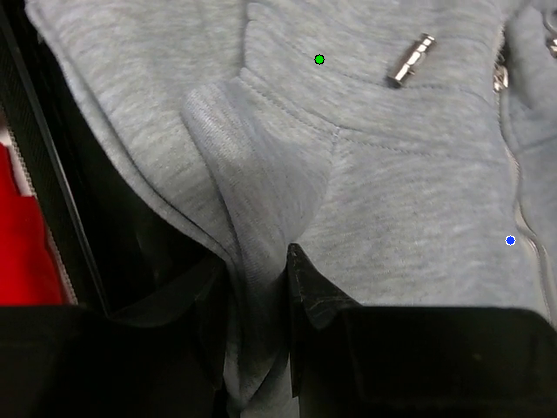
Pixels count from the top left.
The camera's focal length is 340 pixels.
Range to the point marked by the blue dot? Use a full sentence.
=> The z-distance from the camera to the point marked by the blue dot is 175 millimeters.
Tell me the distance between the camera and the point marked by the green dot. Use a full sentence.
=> The distance from the camera to the point marked by the green dot is 156 millimeters.
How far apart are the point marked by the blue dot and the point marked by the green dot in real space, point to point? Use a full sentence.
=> In the real scene, the point marked by the blue dot and the point marked by the green dot are separated by 133 millimeters, point to point.
